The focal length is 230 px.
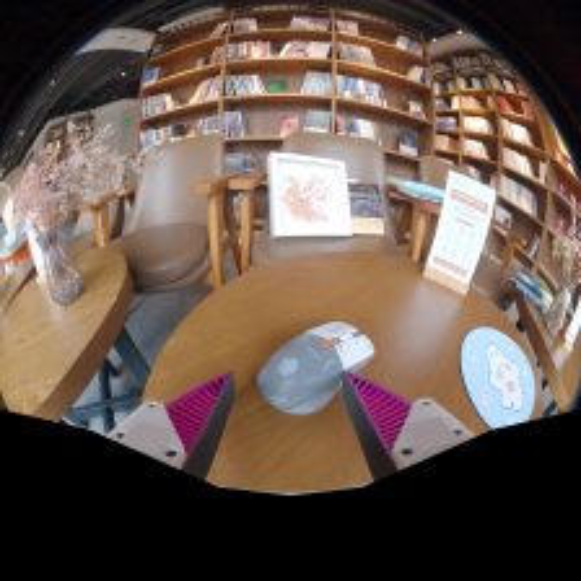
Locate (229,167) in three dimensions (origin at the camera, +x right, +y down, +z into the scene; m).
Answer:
(-0.486, -0.973, 1.575)

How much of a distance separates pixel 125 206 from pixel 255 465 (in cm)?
147.9

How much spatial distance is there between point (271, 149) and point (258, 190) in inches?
16.17

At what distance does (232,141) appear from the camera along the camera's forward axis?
1.56 m

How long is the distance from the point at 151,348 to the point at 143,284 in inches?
17.46

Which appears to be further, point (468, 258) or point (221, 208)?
point (221, 208)

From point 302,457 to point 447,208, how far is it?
0.43 meters

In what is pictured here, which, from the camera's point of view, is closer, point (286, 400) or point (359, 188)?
point (286, 400)

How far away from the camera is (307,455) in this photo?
5.90 inches

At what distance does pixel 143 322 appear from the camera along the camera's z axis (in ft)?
3.21

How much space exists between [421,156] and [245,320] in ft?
3.50

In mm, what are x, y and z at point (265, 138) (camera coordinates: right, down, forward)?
(-192, -1169, 1472)

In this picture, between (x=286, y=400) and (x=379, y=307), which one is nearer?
(x=286, y=400)

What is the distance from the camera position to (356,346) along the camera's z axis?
0.22 m

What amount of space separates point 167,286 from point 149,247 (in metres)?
0.19

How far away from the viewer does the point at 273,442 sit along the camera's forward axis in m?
0.16

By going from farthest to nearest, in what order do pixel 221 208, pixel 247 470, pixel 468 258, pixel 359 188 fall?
pixel 359 188 → pixel 221 208 → pixel 468 258 → pixel 247 470

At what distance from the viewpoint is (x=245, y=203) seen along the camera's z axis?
2.253ft

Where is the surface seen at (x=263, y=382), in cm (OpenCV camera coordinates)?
(-2.4, 8.3, 19.0)

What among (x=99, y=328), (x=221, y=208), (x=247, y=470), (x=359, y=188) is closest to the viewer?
(x=247, y=470)

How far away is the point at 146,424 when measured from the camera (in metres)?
0.07

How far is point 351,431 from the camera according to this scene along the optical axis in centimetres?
16.7

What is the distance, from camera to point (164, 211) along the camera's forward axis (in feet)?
2.87
